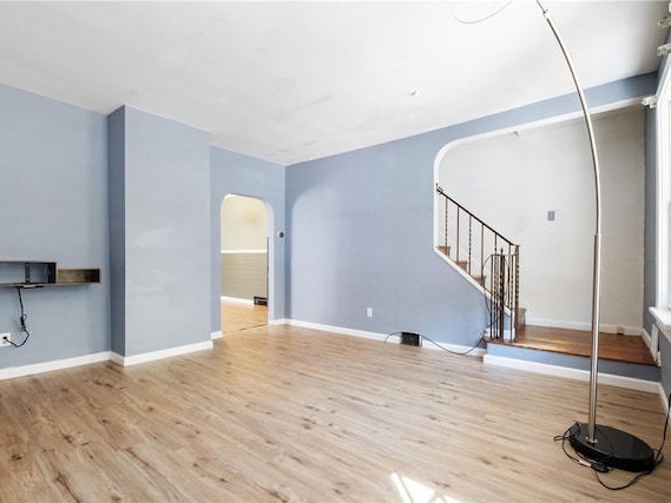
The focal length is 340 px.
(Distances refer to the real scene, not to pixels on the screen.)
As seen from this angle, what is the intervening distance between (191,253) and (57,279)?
133 cm

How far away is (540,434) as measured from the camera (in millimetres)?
2251

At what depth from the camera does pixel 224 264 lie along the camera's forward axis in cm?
899

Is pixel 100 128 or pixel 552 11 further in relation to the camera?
pixel 100 128

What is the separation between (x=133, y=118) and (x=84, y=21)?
4.72 ft

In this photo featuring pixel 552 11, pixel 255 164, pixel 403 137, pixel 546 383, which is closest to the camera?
pixel 552 11

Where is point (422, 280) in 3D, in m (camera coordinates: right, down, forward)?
(1.14, 0.39, 4.47)

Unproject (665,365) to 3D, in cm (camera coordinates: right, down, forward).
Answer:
(254, 88, 268)

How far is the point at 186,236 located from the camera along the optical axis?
4.10m

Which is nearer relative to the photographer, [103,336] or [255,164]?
[103,336]

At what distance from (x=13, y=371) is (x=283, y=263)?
12.1ft

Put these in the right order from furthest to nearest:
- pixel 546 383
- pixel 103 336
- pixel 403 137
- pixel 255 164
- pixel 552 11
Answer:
pixel 255 164
pixel 403 137
pixel 103 336
pixel 546 383
pixel 552 11

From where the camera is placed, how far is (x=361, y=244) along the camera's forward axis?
507 centimetres

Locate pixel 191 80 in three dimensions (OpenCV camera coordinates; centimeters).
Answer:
(-132, -156, 306)

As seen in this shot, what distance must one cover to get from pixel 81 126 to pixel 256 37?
2.45m

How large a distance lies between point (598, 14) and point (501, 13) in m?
0.66

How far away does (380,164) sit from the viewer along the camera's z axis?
16.0ft

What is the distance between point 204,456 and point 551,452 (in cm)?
203

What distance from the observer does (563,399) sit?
9.16 feet

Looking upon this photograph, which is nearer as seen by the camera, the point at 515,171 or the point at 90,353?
the point at 90,353

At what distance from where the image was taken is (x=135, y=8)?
2.17 metres

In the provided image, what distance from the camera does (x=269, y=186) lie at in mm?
5741

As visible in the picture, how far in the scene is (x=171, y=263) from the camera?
3949 millimetres
